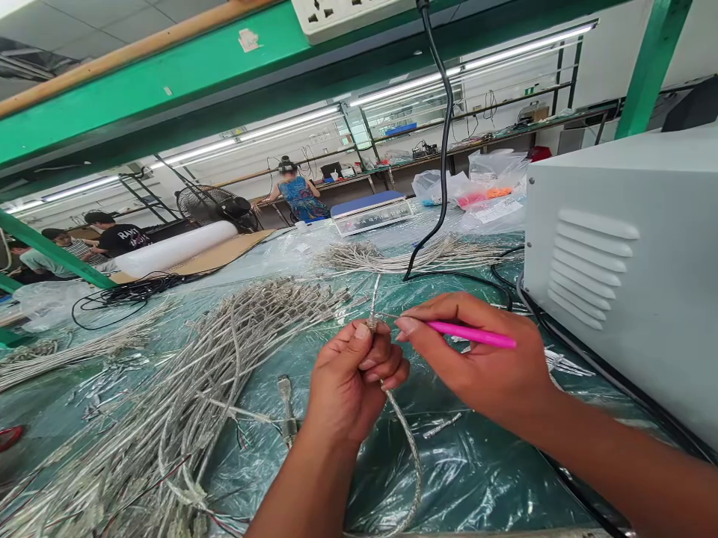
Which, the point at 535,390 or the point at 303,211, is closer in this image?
the point at 535,390

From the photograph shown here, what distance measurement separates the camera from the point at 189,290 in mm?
850

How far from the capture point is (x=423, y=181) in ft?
2.783

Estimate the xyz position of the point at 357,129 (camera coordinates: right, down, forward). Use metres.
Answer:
(-0.019, -2.297, 2.977)

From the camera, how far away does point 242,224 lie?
159.9 centimetres

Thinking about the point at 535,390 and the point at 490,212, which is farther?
the point at 490,212

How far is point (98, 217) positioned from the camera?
9.512 ft

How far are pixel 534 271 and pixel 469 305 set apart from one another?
231mm

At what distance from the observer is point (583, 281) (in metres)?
0.216

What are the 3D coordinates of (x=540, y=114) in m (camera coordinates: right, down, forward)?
(2.205, -2.489, 2.831)

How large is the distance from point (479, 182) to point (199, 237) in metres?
1.320

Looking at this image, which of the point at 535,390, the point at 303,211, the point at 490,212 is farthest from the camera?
the point at 303,211

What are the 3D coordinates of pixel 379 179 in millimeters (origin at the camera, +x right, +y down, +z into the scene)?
(304, -1720, 3438)

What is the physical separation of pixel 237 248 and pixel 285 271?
54.5 centimetres

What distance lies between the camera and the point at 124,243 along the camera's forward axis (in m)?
3.248

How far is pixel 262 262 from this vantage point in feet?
2.862

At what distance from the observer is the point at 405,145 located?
2.983m

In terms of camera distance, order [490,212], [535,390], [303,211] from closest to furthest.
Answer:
[535,390] → [490,212] → [303,211]

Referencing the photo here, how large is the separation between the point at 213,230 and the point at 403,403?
140.5 cm

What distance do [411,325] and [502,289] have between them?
0.315 metres

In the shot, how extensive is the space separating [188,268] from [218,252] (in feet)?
0.584

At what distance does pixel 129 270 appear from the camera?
104.6cm
